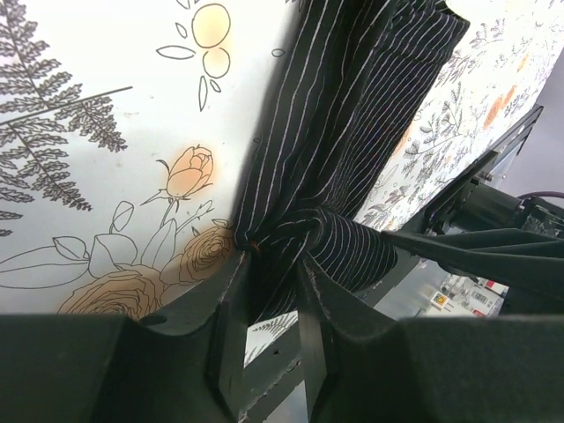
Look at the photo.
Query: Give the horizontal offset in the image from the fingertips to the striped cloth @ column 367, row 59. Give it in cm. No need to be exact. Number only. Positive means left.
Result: -3
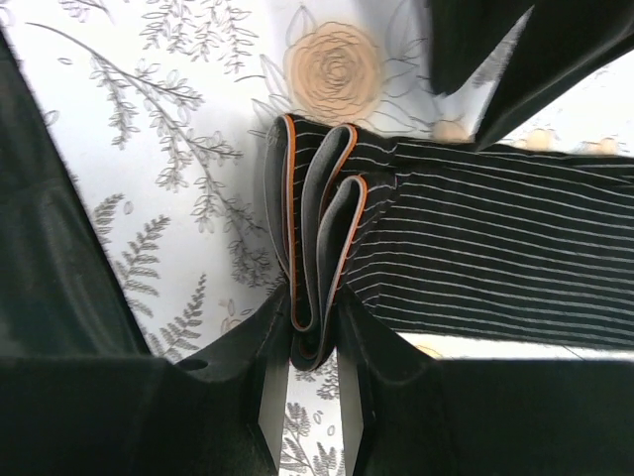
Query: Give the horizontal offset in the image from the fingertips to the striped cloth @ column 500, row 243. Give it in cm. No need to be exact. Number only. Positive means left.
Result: -8
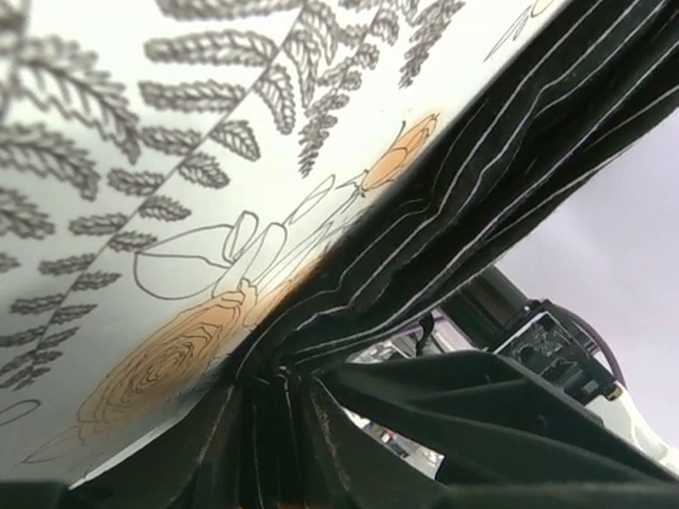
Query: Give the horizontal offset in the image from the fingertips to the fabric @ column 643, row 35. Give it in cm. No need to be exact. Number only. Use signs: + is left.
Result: -7
